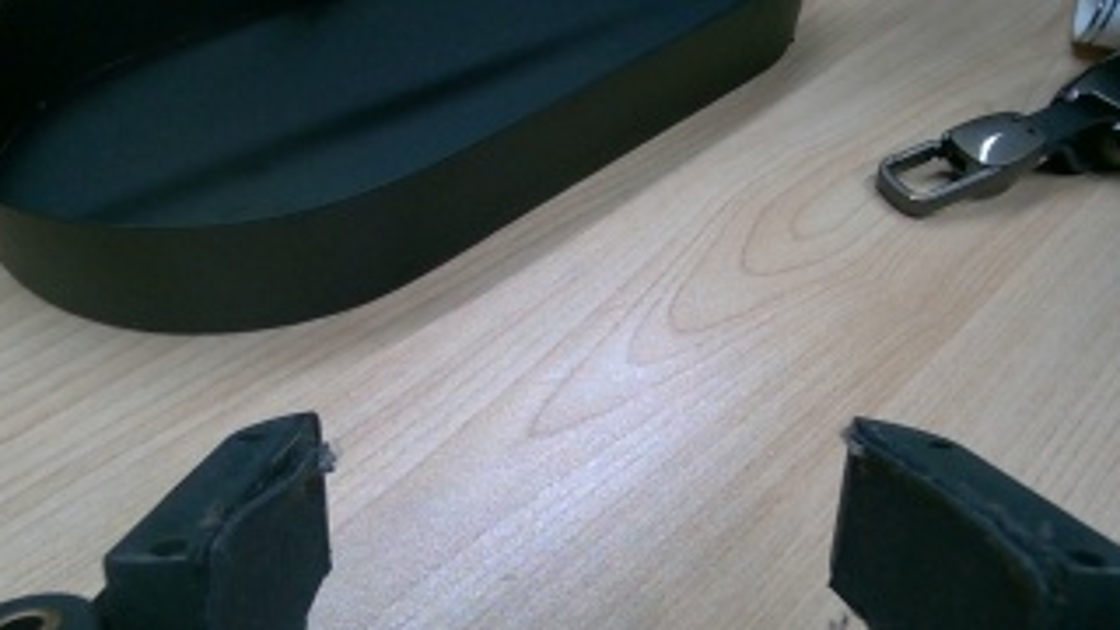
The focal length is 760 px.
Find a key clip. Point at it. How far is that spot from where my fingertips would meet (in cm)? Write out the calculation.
Where the fingertips would meet: pixel (572, 470), depth ~ 11.4 cm
Key clip: pixel (995, 148), depth ~ 20.5 cm
Forward = object depth - fingertip depth = 20.5 - 11.4 = 9.1 cm
Right of the fingertips ~ 12.3 cm
Down from the fingertips ~ -8.2 cm
Distance = sqrt(forward**2 + right**2 + down**2) = sqrt(9.1**2 + 12.3**2 + (-8.2)**2) = 17.4 cm
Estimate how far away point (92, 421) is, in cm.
16.1
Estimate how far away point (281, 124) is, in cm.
22.9
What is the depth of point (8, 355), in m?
0.172
